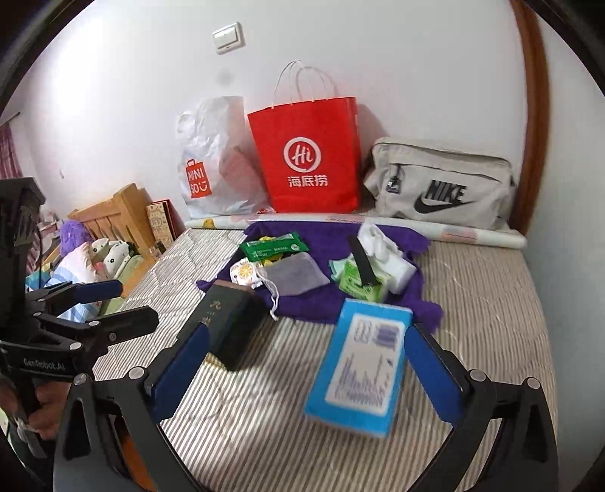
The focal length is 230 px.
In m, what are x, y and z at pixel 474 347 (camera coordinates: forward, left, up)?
(0.256, -0.244, -0.132)

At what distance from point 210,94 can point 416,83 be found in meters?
0.565

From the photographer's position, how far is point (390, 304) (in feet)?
1.102

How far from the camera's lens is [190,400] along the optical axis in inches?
10.31

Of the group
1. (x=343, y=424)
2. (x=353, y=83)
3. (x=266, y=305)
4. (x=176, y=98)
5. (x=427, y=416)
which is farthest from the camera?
(x=176, y=98)

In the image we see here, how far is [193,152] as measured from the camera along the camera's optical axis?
0.492 metres

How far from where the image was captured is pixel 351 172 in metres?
0.483

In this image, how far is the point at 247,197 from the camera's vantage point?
57.4cm

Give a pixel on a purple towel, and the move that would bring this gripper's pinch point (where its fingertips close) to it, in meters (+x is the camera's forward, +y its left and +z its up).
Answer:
[328, 238], offset (0.346, -0.042, 0.075)

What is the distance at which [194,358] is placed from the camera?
0.092 metres

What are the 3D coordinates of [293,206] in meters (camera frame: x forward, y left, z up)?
(0.584, 0.034, 0.129)

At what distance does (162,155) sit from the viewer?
70.4 centimetres

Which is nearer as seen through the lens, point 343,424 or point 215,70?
point 343,424

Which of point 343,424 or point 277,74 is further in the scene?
point 277,74

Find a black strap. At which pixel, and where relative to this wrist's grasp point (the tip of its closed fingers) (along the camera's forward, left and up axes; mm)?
(360, 265), offset (208, -78, 25)

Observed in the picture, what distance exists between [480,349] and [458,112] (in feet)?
1.718

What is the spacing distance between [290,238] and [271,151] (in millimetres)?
217

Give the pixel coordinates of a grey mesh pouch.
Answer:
(298, 271)

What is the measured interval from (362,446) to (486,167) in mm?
545

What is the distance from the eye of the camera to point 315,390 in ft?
0.695
